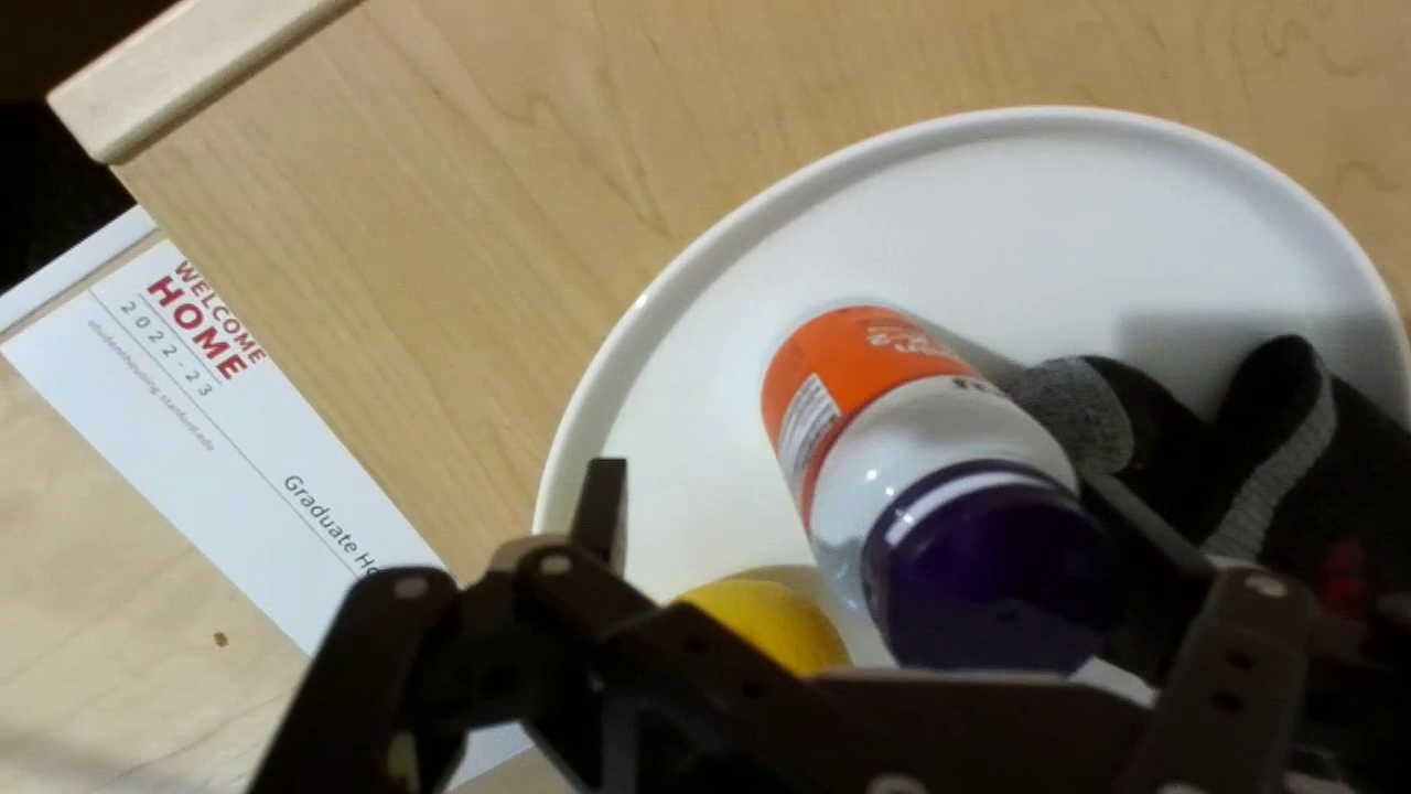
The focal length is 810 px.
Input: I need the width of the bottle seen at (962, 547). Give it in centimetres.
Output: 5.0 cm
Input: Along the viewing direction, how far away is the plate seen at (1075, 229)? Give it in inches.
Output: 8.5 in
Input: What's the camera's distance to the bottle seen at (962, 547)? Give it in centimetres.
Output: 13.2 cm
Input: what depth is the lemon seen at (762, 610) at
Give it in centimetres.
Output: 21.4 cm
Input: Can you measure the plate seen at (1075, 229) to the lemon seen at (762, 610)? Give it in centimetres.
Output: 13.2 cm
